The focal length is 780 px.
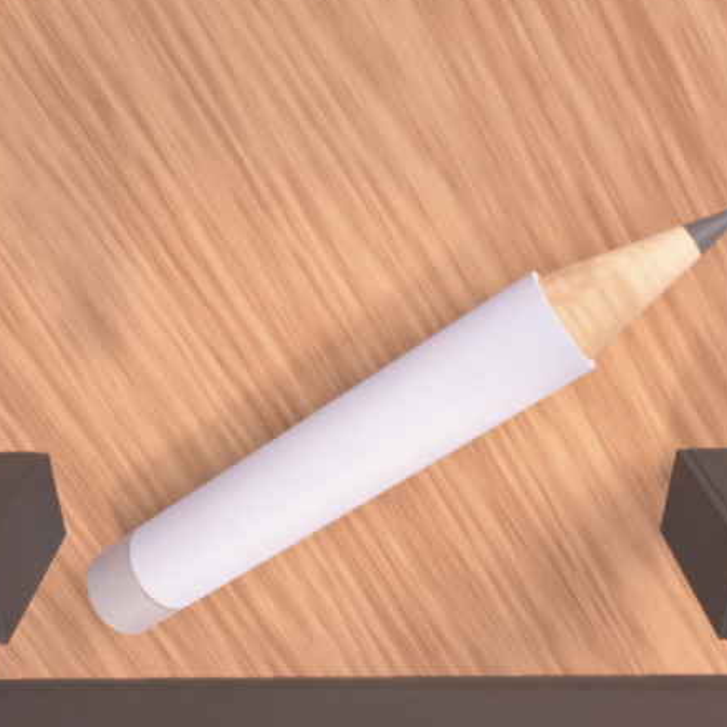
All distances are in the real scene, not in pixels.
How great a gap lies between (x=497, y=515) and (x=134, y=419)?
0.075 m

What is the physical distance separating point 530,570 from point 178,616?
78 mm

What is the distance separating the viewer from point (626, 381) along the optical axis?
0.138 m

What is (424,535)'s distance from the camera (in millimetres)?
155

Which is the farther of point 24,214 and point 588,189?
point 24,214

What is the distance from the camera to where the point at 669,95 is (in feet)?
0.405

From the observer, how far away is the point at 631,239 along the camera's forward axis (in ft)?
0.429

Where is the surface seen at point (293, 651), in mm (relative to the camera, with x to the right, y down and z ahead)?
(-15, 63, 169)

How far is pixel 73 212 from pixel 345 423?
6.6 cm

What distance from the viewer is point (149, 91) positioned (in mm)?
139

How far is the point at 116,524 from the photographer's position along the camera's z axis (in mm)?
168

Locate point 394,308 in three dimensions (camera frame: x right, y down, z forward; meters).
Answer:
(0.006, -0.010, 0.142)

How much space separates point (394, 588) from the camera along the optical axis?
0.159 metres

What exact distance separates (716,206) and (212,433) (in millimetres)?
100

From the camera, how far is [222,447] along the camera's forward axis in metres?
0.157
